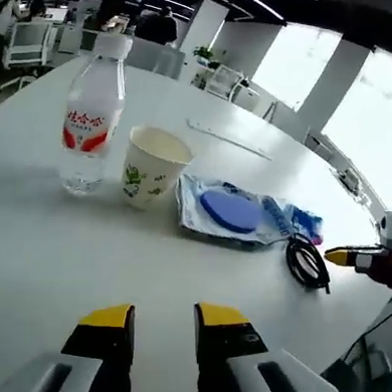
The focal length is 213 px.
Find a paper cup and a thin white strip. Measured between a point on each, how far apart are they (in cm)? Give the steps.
Paper cup: at (151, 166), depth ≈ 20.6 cm
Thin white strip: at (228, 137), depth ≈ 55.3 cm
Gap across the image ≈ 25.2 cm
Depth gap = 55.3 - 20.6 = 34.7 cm
Distance = √(gap across the image² + depth gap²) = √(25.2² + 34.7²) = 42.9 cm
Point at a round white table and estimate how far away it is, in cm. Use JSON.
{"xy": [19, 264], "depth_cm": 15.5}
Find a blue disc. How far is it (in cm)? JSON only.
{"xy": [228, 209], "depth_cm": 30.2}
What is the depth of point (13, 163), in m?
0.223
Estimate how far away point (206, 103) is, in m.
0.767
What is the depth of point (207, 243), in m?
0.259
